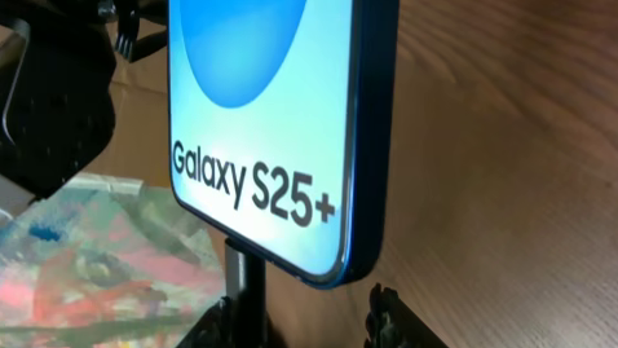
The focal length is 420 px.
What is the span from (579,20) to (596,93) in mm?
55

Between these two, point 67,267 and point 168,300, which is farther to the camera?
point 168,300

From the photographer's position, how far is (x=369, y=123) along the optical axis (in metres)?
0.061

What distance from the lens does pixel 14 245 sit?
33.22 inches

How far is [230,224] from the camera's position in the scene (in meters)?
0.091

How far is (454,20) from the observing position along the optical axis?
38.3 centimetres

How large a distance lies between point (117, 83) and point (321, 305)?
1.848ft

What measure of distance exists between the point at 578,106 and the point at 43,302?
1084 mm

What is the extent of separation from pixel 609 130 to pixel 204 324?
0.945ft

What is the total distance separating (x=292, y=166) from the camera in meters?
0.071

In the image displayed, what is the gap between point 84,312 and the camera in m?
0.999

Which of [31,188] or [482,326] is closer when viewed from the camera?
[31,188]

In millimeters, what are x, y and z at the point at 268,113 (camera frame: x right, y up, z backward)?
(-7, 11, -76)

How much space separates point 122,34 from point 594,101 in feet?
0.932

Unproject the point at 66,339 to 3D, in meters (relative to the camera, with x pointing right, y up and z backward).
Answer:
(-0.611, -0.417, -1.017)

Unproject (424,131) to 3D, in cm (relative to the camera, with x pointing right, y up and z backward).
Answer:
(10.6, 3.9, -39.3)

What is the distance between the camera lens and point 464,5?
0.376 m

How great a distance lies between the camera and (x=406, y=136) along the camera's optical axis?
1.346ft

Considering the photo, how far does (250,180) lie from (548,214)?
27.4 cm

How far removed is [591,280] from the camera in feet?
0.872

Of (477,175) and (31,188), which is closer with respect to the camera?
(31,188)

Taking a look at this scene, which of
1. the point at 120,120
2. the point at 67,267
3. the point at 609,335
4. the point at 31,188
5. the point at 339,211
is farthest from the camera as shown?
the point at 67,267

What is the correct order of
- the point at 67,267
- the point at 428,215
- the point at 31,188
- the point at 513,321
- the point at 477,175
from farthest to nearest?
the point at 67,267, the point at 428,215, the point at 477,175, the point at 513,321, the point at 31,188
